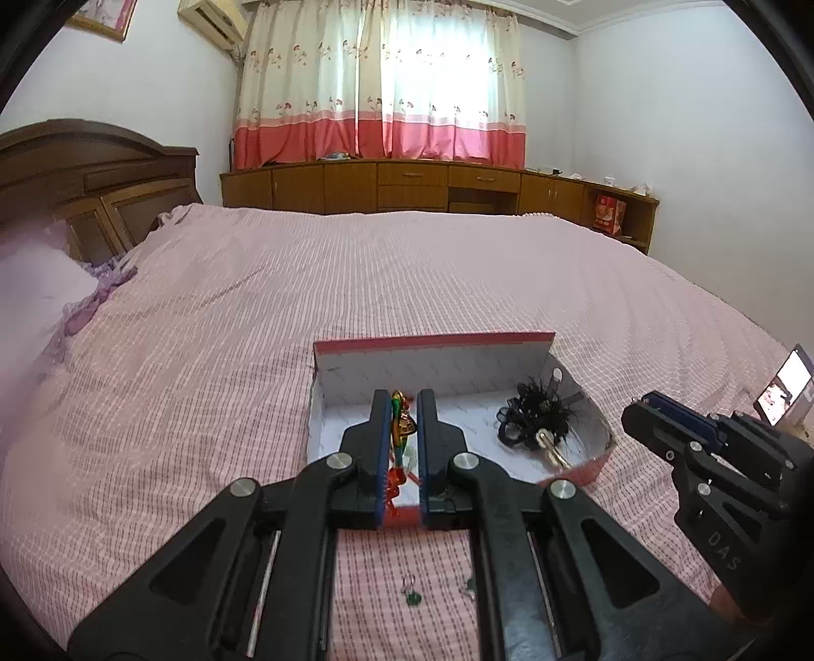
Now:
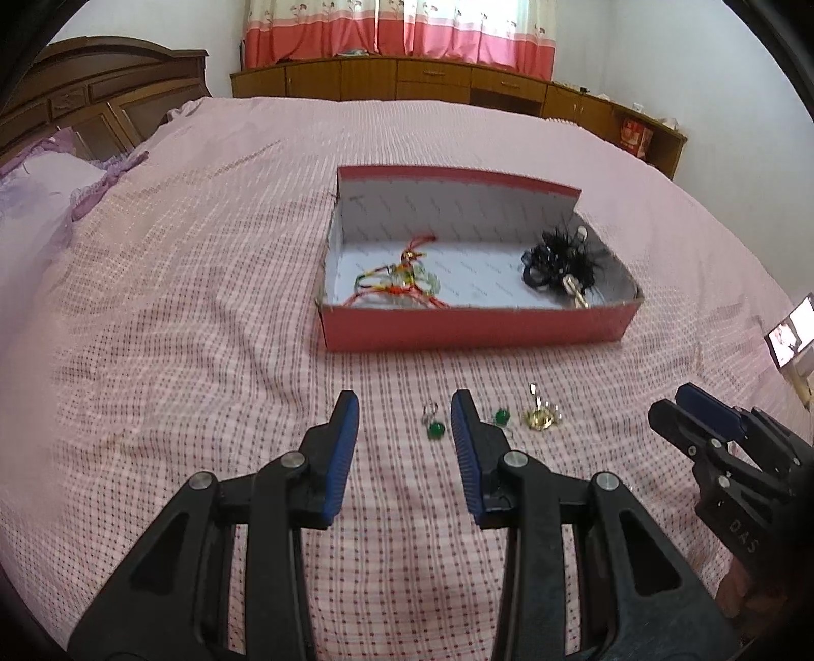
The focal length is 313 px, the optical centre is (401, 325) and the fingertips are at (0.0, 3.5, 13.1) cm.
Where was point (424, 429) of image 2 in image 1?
[404, 598]
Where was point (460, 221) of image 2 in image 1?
[436, 380]
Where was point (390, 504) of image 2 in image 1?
[378, 654]
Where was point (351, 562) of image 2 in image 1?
out of view
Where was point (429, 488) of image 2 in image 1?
[409, 643]
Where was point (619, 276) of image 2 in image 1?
[593, 419]
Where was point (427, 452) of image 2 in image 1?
[406, 617]
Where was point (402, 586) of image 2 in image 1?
out of view
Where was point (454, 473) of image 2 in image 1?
[430, 631]
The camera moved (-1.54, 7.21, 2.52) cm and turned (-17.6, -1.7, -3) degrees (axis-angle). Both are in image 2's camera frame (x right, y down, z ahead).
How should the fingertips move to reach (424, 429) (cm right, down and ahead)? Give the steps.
Same point in image 1: (404, 598)
Lens distortion: too large to triangulate
Estimated depth ≈ 18.4 cm
Right of the camera ≈ 1.5 cm
Down from the camera ≈ 6.4 cm
From the fingertips = (right, down, depth) - fingertips = (1.5, 6.4, 18.4) - (0.0, 3.5, 13.1) = (1.5, 2.9, 5.3) cm
Between the fingers? no
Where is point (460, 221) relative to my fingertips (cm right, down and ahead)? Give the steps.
Same point in image 1: (436, 380)
Lens distortion: too large to triangulate
Estimated depth ≈ 33.1 cm
Right of the camera ≈ 6.6 cm
Down from the camera ≈ -11.6 cm
From the fingertips = (right, down, depth) - fingertips = (6.6, -11.6, 33.1) - (0.0, 3.5, 13.1) = (6.6, -15.1, 20.0) cm
Between the fingers? no
